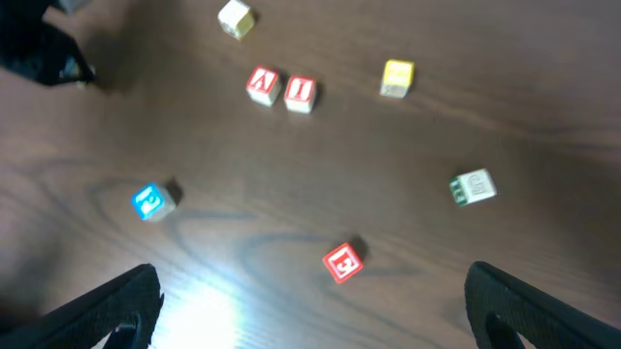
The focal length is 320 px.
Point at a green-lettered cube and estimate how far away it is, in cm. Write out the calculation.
Location: (473, 188)
Edge pixels: (468, 172), (476, 200)
Apparent size = sqrt((476 - 468)^2 + (200 - 172)^2) = 29 px
Real size ≈ 3.0 cm
Depth = focal length * real size / apparent size = 320 * 3.0 / 29 = 33.1 cm
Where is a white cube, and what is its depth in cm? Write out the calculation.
Location: (301, 93)
Edge pixels: (296, 112), (304, 78)
Apparent size = sqrt((304 - 296)^2 + (112 - 78)^2) = 35 px
Real size ≈ 4.2 cm
Depth = focal length * real size / apparent size = 320 * 4.2 / 35 = 38.4 cm
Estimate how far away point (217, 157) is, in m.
0.39
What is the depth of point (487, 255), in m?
0.34
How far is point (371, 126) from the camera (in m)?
0.39
